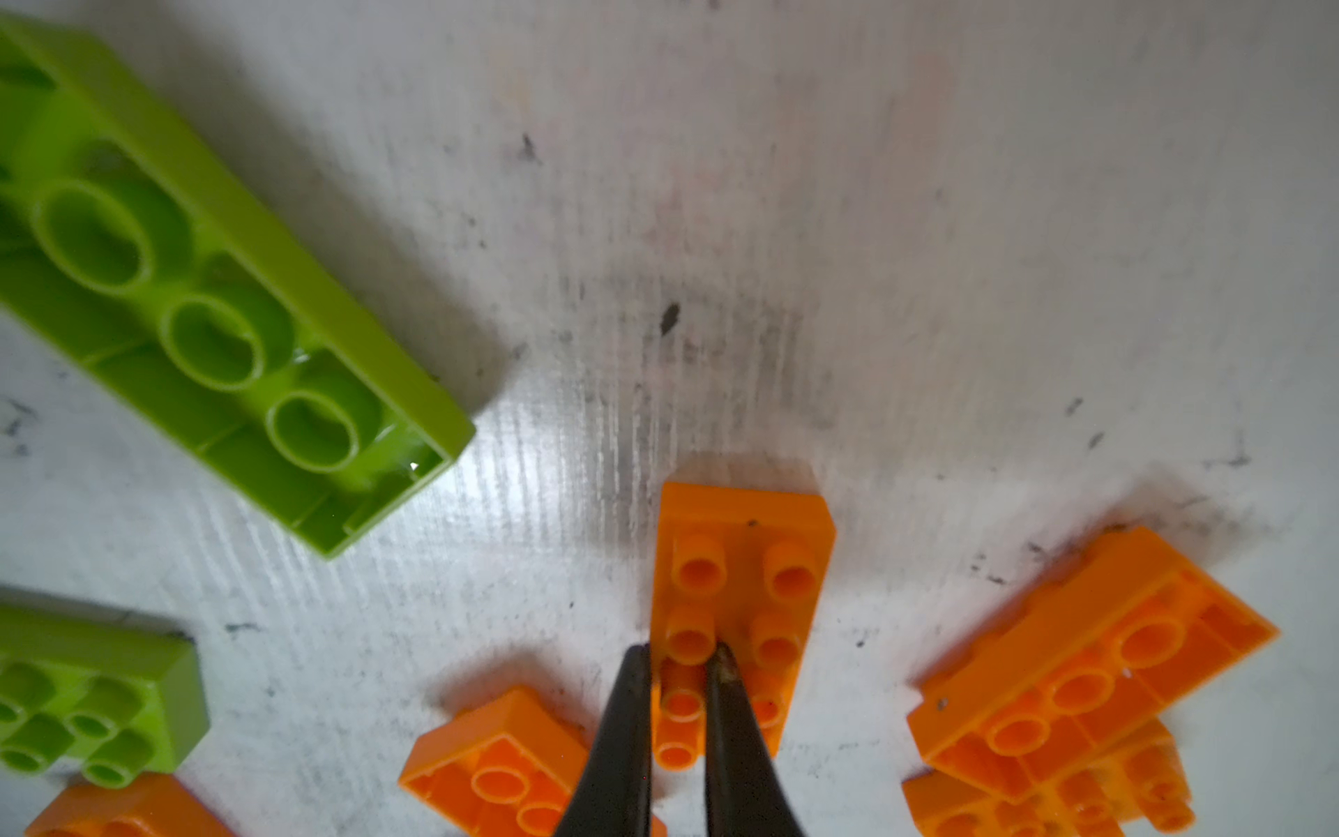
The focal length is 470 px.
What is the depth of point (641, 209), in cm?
7.4
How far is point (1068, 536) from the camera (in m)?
0.104
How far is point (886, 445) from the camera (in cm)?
9.3
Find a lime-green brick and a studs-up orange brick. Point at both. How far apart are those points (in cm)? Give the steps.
Lime-green brick: at (150, 268), depth: about 6.2 cm
Studs-up orange brick: at (741, 545), depth: about 8.6 cm
Gap across the image: about 9.1 cm
Depth gap = 8.6 - 6.2 = 2.4 cm
Straight-line distance = sqrt(gap across the image^2 + depth gap^2) = sqrt(9.1^2 + 2.4^2) = 9.4 cm
